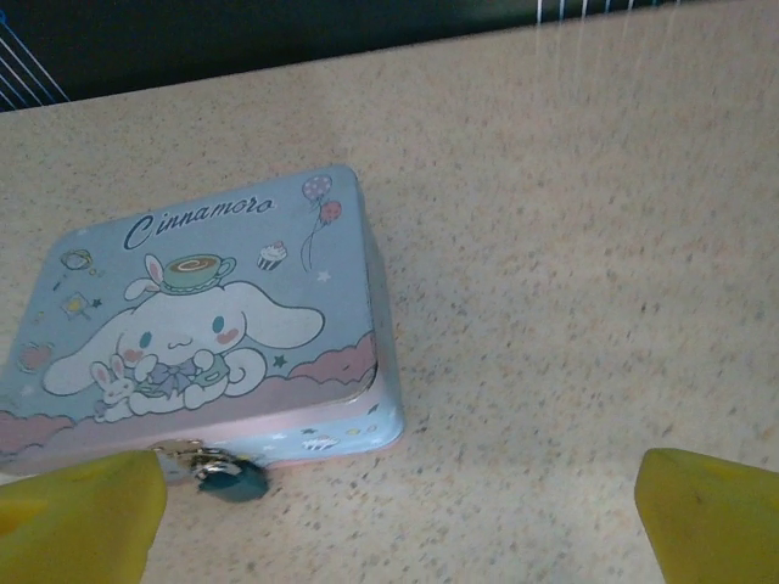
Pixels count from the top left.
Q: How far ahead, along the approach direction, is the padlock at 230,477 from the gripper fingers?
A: 0.088 m
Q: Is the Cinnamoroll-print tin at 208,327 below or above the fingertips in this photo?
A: above
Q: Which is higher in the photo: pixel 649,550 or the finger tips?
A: the finger tips
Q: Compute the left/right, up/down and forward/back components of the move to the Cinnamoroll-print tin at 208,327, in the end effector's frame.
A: left: 0.080 m / down: 0.030 m / forward: 0.109 m
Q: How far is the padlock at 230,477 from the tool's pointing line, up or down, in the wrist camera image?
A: down: 0.097 m
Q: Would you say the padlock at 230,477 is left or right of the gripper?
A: left
